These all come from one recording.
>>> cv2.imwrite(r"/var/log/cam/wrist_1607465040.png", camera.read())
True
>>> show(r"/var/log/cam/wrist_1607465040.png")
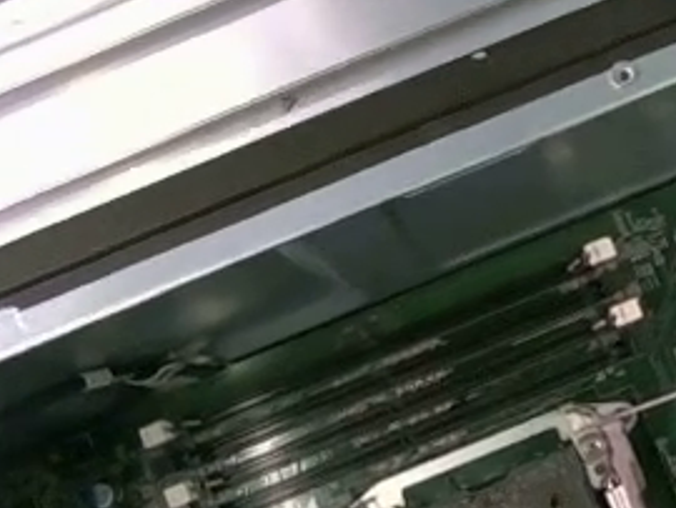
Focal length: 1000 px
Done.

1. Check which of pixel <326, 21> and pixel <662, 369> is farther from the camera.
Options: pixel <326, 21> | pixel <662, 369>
pixel <326, 21>
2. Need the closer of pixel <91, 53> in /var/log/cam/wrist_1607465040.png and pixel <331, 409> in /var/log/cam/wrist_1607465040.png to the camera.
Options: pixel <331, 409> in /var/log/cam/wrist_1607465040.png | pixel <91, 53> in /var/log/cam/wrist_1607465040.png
pixel <331, 409> in /var/log/cam/wrist_1607465040.png
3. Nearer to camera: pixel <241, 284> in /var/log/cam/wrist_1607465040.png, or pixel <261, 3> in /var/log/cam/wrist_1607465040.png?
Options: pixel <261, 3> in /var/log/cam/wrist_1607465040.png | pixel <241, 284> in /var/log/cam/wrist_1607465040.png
pixel <241, 284> in /var/log/cam/wrist_1607465040.png
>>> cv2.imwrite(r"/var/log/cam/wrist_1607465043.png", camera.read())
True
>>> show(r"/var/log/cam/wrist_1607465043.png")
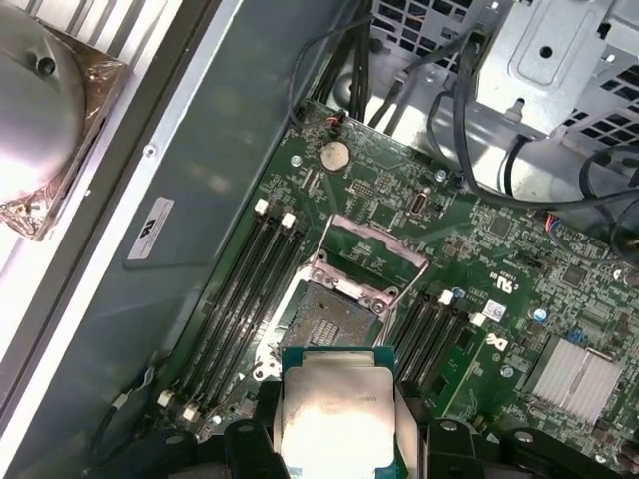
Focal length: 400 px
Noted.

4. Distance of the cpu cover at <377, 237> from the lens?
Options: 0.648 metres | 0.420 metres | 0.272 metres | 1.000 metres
0.272 metres
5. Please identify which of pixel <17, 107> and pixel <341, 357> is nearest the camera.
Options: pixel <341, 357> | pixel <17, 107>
pixel <341, 357>
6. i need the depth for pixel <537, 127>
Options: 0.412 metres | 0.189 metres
0.189 metres
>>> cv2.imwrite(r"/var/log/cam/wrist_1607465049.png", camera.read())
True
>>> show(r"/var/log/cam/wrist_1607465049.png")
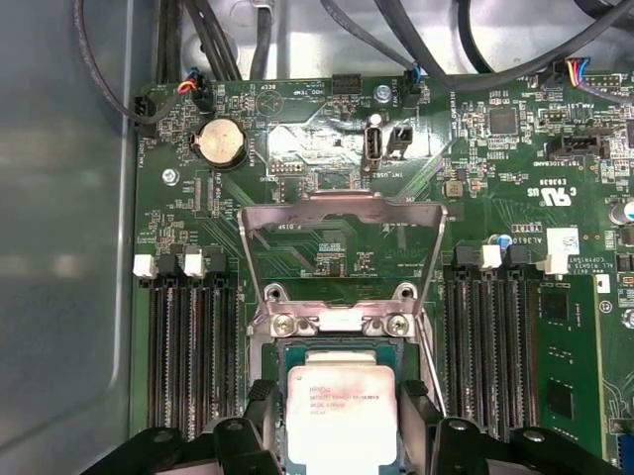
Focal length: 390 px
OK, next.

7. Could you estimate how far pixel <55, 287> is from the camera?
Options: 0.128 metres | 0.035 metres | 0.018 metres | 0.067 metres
0.128 metres
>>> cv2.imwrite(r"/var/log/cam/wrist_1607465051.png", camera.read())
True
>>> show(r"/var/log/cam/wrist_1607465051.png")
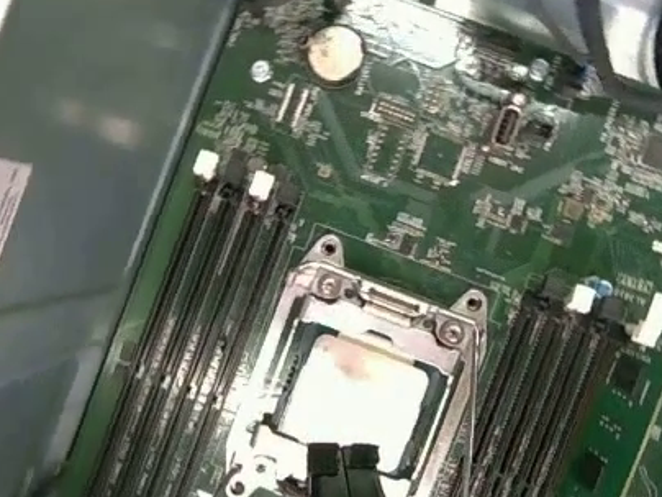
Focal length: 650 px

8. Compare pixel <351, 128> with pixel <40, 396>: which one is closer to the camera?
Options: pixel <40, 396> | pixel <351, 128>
pixel <40, 396>
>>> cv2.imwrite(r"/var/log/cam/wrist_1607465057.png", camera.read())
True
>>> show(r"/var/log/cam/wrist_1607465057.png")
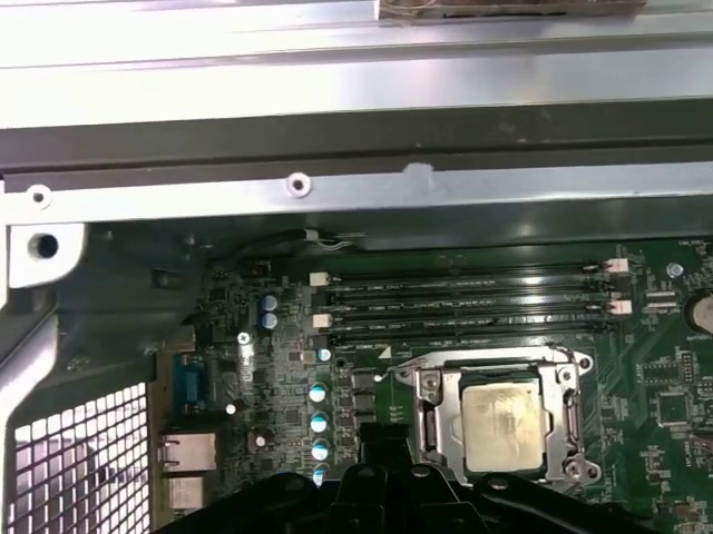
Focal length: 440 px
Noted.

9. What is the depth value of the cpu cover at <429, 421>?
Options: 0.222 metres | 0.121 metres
0.222 metres
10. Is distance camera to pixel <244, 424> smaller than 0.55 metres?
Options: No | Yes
Yes
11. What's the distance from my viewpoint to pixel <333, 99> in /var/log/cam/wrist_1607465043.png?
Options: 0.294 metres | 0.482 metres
0.294 metres
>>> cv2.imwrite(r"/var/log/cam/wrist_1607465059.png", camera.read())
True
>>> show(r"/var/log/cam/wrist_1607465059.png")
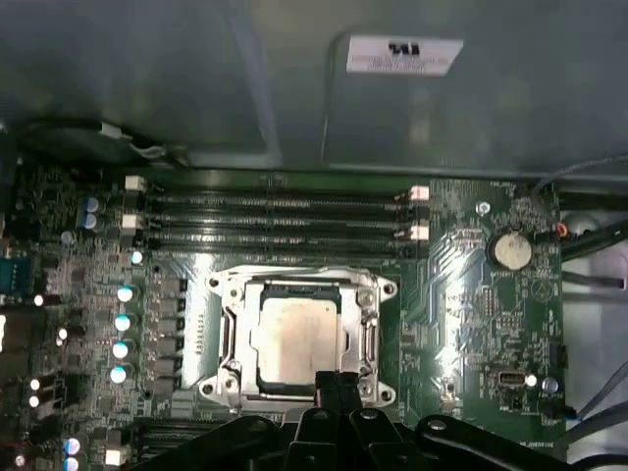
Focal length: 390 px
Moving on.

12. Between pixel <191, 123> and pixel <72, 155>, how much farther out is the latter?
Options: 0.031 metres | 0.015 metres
0.031 metres
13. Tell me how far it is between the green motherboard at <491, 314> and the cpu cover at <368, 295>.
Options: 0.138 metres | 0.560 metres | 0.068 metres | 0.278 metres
0.068 metres
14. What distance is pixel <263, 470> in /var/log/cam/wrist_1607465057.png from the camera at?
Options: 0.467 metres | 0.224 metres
0.224 metres
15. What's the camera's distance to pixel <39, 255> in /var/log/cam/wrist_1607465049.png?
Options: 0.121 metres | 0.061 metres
0.121 metres
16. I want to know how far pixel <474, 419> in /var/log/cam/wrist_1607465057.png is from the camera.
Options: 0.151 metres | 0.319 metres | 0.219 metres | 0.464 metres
0.219 metres
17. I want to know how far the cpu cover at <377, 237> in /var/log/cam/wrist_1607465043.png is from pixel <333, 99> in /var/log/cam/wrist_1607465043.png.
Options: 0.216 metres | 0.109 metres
0.109 metres
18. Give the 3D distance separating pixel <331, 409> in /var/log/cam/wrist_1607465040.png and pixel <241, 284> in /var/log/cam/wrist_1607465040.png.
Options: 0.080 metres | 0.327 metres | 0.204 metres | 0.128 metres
0.080 metres
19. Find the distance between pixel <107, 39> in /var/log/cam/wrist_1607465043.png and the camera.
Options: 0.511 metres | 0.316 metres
0.316 metres
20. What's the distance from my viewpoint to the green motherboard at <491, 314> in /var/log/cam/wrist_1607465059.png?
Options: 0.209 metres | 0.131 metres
0.209 metres
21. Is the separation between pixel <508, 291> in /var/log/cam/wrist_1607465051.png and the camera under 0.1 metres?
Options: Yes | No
No
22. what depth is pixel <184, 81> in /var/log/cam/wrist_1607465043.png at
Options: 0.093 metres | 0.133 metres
0.133 metres
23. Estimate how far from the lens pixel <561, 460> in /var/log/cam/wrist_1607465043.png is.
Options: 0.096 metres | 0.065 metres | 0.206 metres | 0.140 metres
0.096 metres
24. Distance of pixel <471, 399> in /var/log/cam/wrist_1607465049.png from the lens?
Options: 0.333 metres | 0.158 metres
0.158 metres
